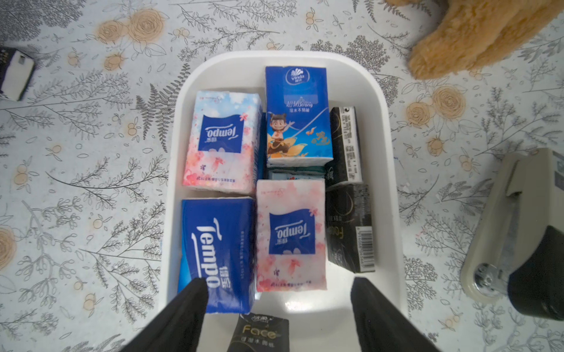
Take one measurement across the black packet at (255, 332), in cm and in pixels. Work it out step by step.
Physical size ≈ 4.5 cm
Opposite edges: (233, 332), (288, 332)
Size in the image = 288 − 233 = 55 px
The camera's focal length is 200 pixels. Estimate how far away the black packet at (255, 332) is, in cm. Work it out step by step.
Depth = focal length × physical size ÷ size in the image = 200 × 4.5 ÷ 55 = 16.4 cm
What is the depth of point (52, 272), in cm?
18.8
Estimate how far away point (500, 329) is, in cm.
19.1
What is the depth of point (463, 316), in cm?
19.2
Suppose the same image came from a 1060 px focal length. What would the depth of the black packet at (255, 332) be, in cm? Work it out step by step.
Depth = focal length × physical size ÷ size in the image = 1060 × 4.5 ÷ 55 = 86.7 cm
